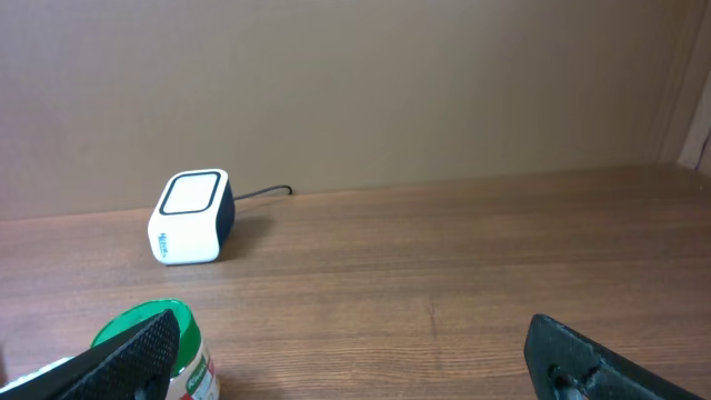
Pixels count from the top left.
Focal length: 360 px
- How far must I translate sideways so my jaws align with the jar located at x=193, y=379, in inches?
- left: 4.4 inches
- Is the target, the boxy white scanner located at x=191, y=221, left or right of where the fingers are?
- left
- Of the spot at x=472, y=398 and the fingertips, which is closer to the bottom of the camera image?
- the spot at x=472, y=398
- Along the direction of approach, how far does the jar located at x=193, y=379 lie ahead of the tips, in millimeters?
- approximately 101 millimeters
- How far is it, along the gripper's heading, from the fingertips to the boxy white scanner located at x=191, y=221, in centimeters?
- approximately 32.9 centimeters
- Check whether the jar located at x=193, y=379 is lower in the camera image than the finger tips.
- yes
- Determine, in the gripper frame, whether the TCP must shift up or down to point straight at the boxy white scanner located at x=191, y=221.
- down
